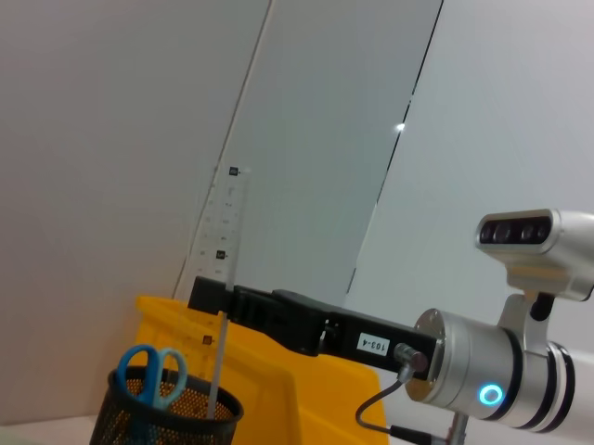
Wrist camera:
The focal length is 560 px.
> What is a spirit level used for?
It is used to check whether a surface is perfectly horizontal or vertical.
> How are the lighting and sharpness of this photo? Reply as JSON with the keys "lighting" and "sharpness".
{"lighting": "soft indoor light, slightly dim", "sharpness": "a little soft, but the main objects are clear"}
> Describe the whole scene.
A robot arm with a black gripper reaches in from the right toward a clear ruler standing in a black mesh holder. Scissors with blue handles are also in the holder, and a yellow plastic container sits behind it. The background is made up of plain pale panels.
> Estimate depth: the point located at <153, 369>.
34.3 cm.
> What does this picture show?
It shows a robot gripper at a clear ruler that stands in a black mesh holder, with a yellow container behind.
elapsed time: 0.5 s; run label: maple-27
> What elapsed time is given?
0.5 s
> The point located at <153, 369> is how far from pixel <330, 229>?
49.4 cm.
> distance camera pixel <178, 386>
35.9 cm.
